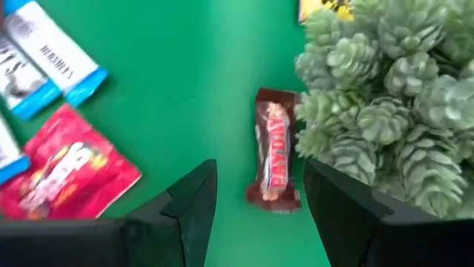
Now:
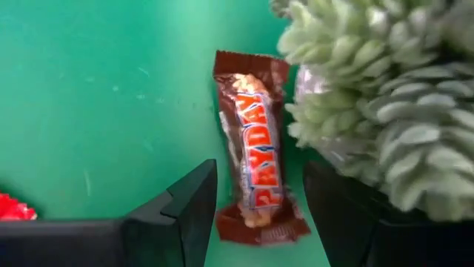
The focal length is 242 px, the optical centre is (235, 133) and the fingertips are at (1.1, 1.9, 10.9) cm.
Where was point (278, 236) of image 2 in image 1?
[283, 207]
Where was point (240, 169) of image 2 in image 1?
[264, 163]
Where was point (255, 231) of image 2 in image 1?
[268, 202]
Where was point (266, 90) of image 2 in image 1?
[287, 116]
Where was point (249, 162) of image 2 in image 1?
[271, 160]
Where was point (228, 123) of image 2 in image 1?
[260, 134]
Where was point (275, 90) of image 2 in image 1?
[293, 115]
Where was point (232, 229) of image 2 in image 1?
[255, 198]
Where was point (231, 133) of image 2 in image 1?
[261, 140]
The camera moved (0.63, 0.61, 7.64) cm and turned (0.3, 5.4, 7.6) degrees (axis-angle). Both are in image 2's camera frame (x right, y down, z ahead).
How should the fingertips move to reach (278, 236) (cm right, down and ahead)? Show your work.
Match in image 1: (283, 207)
Lens distortion: small
Without the rotation = (283, 207) rotated by (-0.3, -5.4, -7.6) degrees = (269, 202)
Parallax in y = 202 - 236 = -34 px
Pixels from centre = 202 - 133 = 69 px
Depth = (focal length · move down - pixels from centre · move ahead) / parallax = (242 · 0.61 - 69 · 7.64) / (-34) = (147.62 - 527.16) / (-34) = -379.54 / (-34) = 11.2 cm
Right of the camera = (x - centre x) · depth / focal length = (278 - 235) · 11.2 / 242 = 2.0 cm
Down from the camera = (y - centre y) · depth / focal length = (236 - 133) · 11.2 / 242 = 4.8 cm
Offset = (right, down, depth) - fingertips = (2.0, 4.8, 11.2) - (1.1, 1.9, 10.9) = (0.9, 2.9, 0.3) cm
Between the fingers? no
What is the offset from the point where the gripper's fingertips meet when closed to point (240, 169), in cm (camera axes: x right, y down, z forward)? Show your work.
Match in image 1: (264, 163)
Lens distortion: small
Without the rotation = (264, 163) rotated by (-0.3, -5.4, -7.6) degrees = (245, 161)
Parallax in y = 161 - 169 = -8 px, too small to triangulate
Depth by eye ≈ 11.4 cm
Right of the camera = (x - centre x) · depth / focal length = (240 - 235) · 11.4 / 242 = 0.2 cm
Down from the camera = (y - centre y) · depth / focal length = (169 - 133) · 11.4 / 242 = 1.7 cm
Offset = (right, down, depth) - fingertips = (0.2, 1.7, 11.4) - (1.1, 1.9, 10.9) = (-0.9, -0.2, 0.5) cm
Between the fingers? yes
